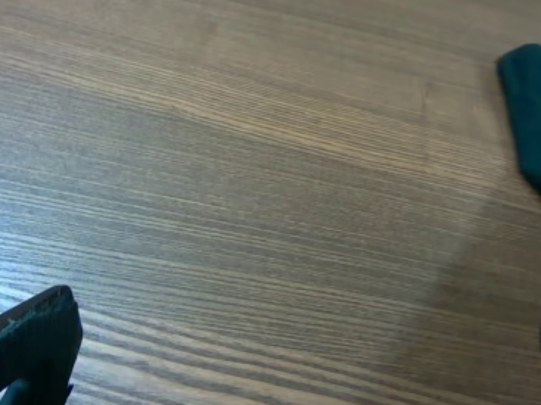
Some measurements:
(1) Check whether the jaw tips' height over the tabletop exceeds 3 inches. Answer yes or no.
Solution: yes
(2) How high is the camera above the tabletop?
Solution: roughly 8.7 inches
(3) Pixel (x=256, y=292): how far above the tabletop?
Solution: roughly 0.0 inches
